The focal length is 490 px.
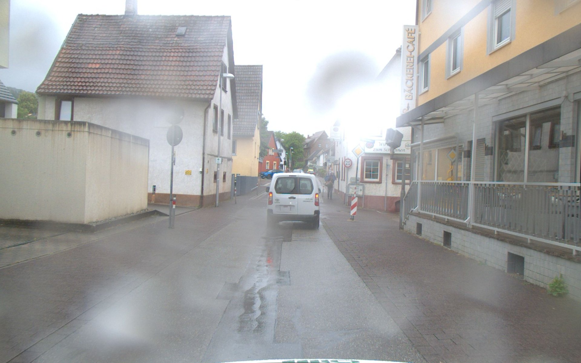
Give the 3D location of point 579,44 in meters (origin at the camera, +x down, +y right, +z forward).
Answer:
(-1.66, 3.70, 6.36)

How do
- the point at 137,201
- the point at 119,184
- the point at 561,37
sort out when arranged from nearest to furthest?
the point at 561,37, the point at 119,184, the point at 137,201

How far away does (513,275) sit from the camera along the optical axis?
26.3ft

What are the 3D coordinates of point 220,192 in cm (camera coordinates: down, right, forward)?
(75, -419, 2748)

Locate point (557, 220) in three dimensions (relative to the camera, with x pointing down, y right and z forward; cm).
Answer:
(57, 381, 709)

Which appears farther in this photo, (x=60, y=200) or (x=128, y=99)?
(x=128, y=99)

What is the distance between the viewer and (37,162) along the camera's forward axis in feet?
38.6

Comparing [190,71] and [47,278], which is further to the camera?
[190,71]

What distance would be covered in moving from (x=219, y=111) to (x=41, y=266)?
19059 mm

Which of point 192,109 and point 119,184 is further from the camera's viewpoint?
point 192,109

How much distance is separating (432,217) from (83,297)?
9166 millimetres

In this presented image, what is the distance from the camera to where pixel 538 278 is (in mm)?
7390

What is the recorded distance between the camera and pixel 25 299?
5.80 meters

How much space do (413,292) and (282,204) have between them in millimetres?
9131

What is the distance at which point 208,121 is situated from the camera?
78.0ft

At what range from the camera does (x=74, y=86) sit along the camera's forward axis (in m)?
24.3

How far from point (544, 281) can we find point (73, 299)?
21.2 ft

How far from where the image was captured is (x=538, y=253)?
7400 mm

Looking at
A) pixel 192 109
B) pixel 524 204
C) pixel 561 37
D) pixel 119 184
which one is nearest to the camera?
pixel 561 37

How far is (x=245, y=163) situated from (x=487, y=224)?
31261 mm

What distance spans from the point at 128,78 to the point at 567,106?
68.5 ft

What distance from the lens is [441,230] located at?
11.8 metres

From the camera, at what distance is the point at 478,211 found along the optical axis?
1001 cm
